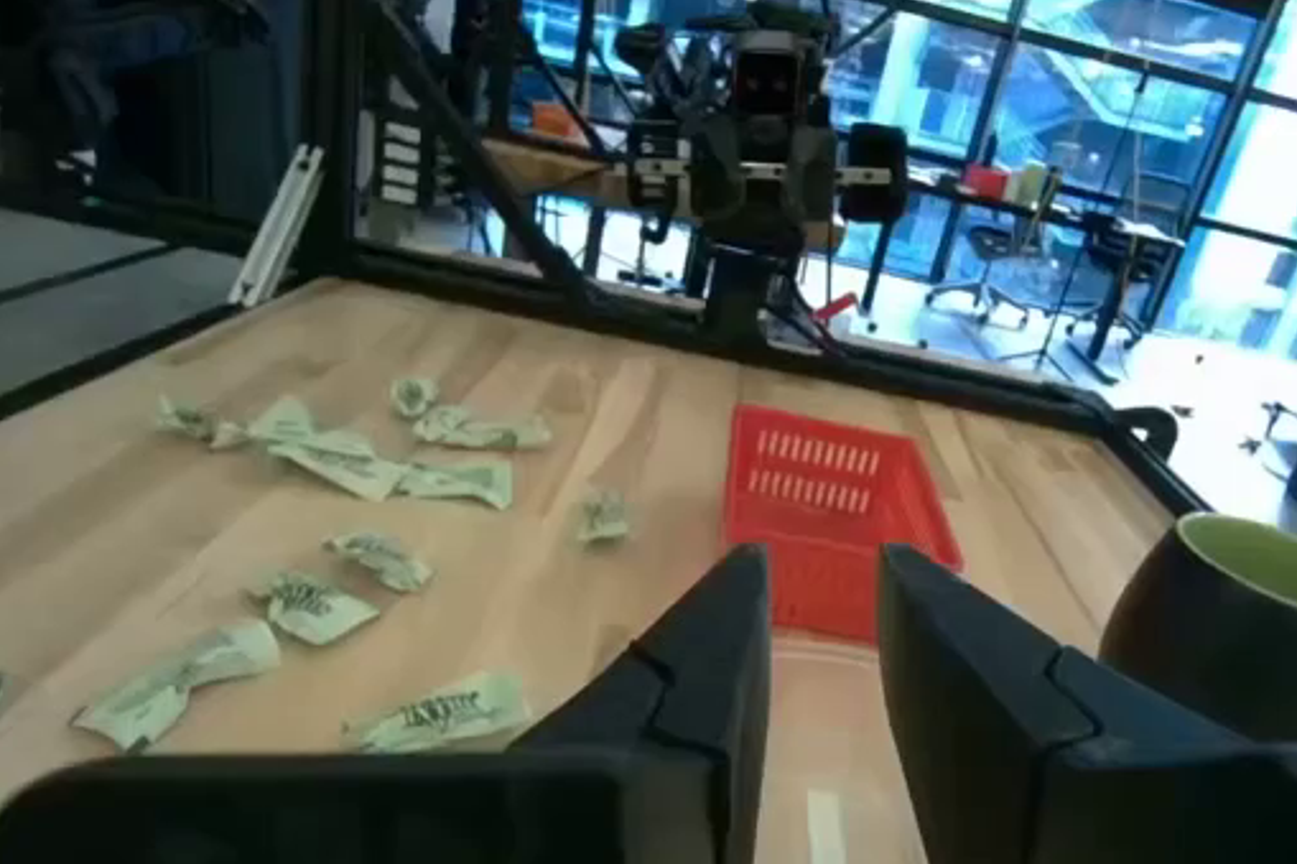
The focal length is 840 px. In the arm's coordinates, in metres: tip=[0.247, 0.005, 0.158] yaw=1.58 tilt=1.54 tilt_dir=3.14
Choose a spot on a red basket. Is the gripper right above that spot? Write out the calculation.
Red basket: pixel (831, 493)
Going straight down, the gripper lands: below the picture
Offset right in the picture: about 0.062 m
Offset up in the picture: about 0.371 m
Picture right, in the arm's axes = (cos(yaw), sin(yaw)) = (cos(1.58), sin(1.58)) = (-0.009, 1.000)
Picture up, in the arm's axes = (-sin(yaw), cos(yaw)) = (-1.000, -0.009)
Move = offset right * picture right + offset up * picture up = 0.062 * (-0.009, 1.000) + 0.371 * (-1.000, -0.009) = (-0.372, 0.059) m
New position = tip + move = (0.247, 0.005) + (-0.372, 0.059) = (-0.125, 0.064) m
Length of the move = sqrt((-0.372)^2 + 0.059^2) = 0.377 m
Lined up (within 0.02 m)? 0.377 >= 0.02, so no
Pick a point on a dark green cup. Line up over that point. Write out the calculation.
Dark green cup: pixel (1257, 630)
Going straight down, the gripper lands: below the picture
Offset right in the picture: about 0.193 m
Offset up in the picture: about 0.163 m
Picture right, in the arm's axes = (cos(yaw), sin(yaw)) = (cos(1.58), sin(1.58)) = (-0.009, 1.000)
Picture up, in the arm's axes = (-sin(yaw), cos(yaw)) = (-1.000, -0.009)
Move = offset right * picture right + offset up * picture up = 0.193 * (-0.009, 1.000) + 0.163 * (-1.000, -0.009) = (-0.165, 0.192) m
New position = tip + move = (0.247, 0.005) + (-0.165, 0.192) = (0.082, 0.197) m
Length of the move = sqrt((-0.165)^2 + 0.192^2) = 0.253 m
Lined up to begin with (within 0.02 m)? 0.253 >= 0.02, so no
